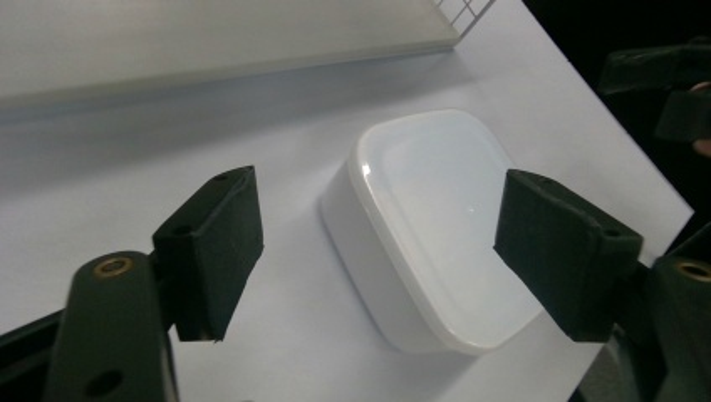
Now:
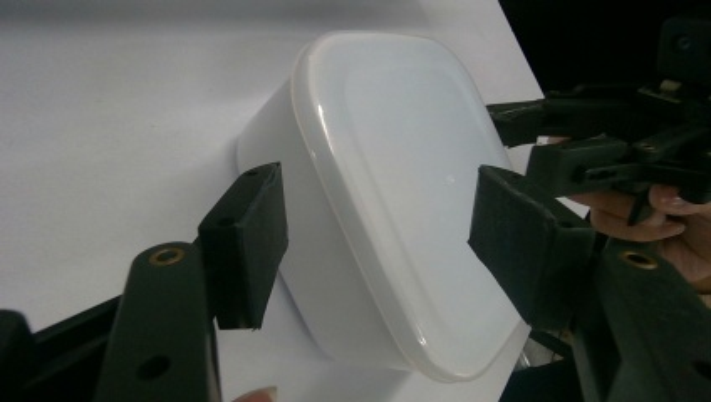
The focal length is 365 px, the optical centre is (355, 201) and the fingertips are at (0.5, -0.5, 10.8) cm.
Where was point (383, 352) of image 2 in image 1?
[429, 340]
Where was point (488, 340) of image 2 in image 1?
[509, 326]
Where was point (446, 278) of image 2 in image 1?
[470, 282]
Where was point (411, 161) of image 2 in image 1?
[437, 199]
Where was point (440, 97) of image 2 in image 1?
[464, 149]
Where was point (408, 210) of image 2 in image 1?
[435, 234]
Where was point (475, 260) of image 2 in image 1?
[501, 265]
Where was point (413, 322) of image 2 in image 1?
[439, 314]
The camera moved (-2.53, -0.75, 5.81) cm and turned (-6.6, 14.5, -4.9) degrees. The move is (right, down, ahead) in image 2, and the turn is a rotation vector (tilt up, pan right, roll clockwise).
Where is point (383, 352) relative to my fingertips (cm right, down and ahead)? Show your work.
Same point in image 1: (429, 340)
Lens distortion: small
With the camera's turn undone = (429, 340) rotated by (6.6, -14.5, 4.9) degrees = (325, 294)
Parallax in x = 325 - 383 = -58 px
Pixels from centre = 325 - 355 = -30 px
Depth = (focal length * move right - pixels from centre * move ahead) / parallax = (365 * (-2.53) - (-30) * 5.81) / (-58) = (-923.45 - (-174.3)) / (-58) = -749.15 / (-58) = 12.9 cm
Right of the camera = (x - centre x) * depth / focal length = (383 - 355) * 12.9 / 365 = 1.0 cm
Down from the camera = (y - centre y) * depth / focal length = (352 - 201) * 12.9 / 365 = 5.3 cm
From the fingertips = (right, down, depth) - fingertips = (1.0, 5.3, 12.9) - (0.5, -0.5, 10.8) = (0.5, 5.8, 2.1) cm
If I closed now, would that point be between the fingertips? no
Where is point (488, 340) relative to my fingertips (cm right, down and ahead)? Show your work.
Same point in image 1: (509, 326)
Lens distortion: small
With the camera's turn undone = (509, 326) rotated by (6.6, -14.5, 4.9) degrees = (397, 282)
Parallax in x = 397 - 488 = -91 px
Pixels from centre = 397 - 355 = 42 px
Depth = (focal length * move right - pixels from centre * move ahead) / parallax = (365 * (-2.53) - 42 * 5.81) / (-91) = (-923.45 - 244.02) / (-91) = -1167.47 / (-91) = 12.8 cm
Right of the camera = (x - centre x) * depth / focal length = (488 - 355) * 12.8 / 365 = 4.7 cm
Down from the camera = (y - centre y) * depth / focal length = (340 - 201) * 12.8 / 365 = 4.9 cm
From the fingertips = (right, down, depth) - fingertips = (4.7, 4.9, 12.8) - (0.5, -0.5, 10.8) = (4.2, 5.4, 2.0) cm
If I closed now, would that point be between the fingertips? no
